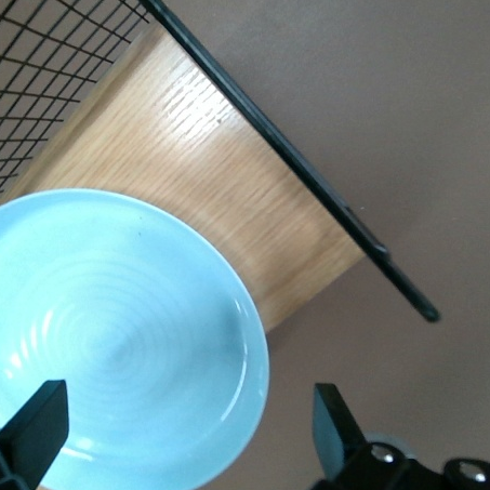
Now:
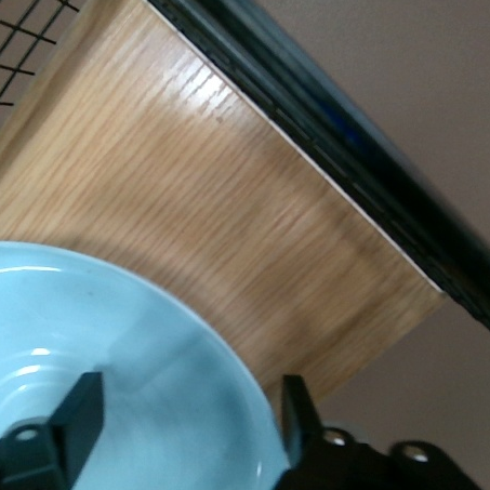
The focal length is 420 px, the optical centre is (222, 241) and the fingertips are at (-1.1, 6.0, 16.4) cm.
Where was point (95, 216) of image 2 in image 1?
[130, 181]
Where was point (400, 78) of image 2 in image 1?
[368, 95]
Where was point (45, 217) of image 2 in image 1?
[96, 180]
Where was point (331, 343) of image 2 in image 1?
[287, 280]
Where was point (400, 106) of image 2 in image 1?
[367, 118]
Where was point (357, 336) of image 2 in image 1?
[305, 276]
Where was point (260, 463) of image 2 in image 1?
[245, 365]
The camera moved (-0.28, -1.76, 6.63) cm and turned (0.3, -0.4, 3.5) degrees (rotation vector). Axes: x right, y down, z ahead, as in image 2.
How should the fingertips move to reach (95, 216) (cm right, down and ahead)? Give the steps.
Match in image 1: (130, 181)
Lens distortion: small
With the camera's turn undone = (130, 181) rotated by (-0.3, 0.4, -3.5) degrees = (130, 189)
Disparity in x = 130 − 95 = 35 px
Pixels from centre = 130 − 222 = -92 px
Depth = (focal length × move right − pixels from centre × move ahead) ÷ disparity = (420 × (-0.28) − (-92) × 6.63) ÷ 35 = (-117.6 − (-609.96)) ÷ 35 = 492.36 ÷ 35 = 14.1 cm
Right of the camera = (x − centre x) × depth ÷ focal length = (95 − 222) × 14.1 ÷ 420 = -4.3 cm
Down from the camera = (y − centre y) × depth ÷ focal length = (216 − 241) × 14.1 ÷ 420 = -0.8 cm
Offset = (right, down, depth) − fingertips = (-4.3, -0.8, 14.1) − (-1.1, 6.0, 16.4) = (-3.2, -6.8, -2.3) cm
Would closing now pinch that exact spot? no
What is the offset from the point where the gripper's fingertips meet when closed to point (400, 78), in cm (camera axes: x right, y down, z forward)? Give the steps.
Match in image 1: (368, 95)
Lens distortion: small
With the camera's turn undone = (368, 95) rotated by (-0.3, 0.4, -3.5) degrees = (362, 88)
Disparity in x = 362 − 400 = -38 px
Pixels from centre = 362 − 222 = 140 px
Depth = (focal length × move right − pixels from centre × move ahead) ÷ disparity = (420 × (-0.28) − 140 × 6.63) ÷ (-38) = (-117.6 − 928.2) ÷ (-38) = -1045.8 ÷ (-38) = 27.5 cm
Right of the camera ≈ 11.8 cm
Down from the camera ≈ -10.9 cm
Offset = (right, down, depth) − fingertips = (11.8, -10.9, 27.5) − (-1.1, 6.0, 16.4) = (12.9, -16.9, 11.1) cm
Would closing now pinch that exact spot? no
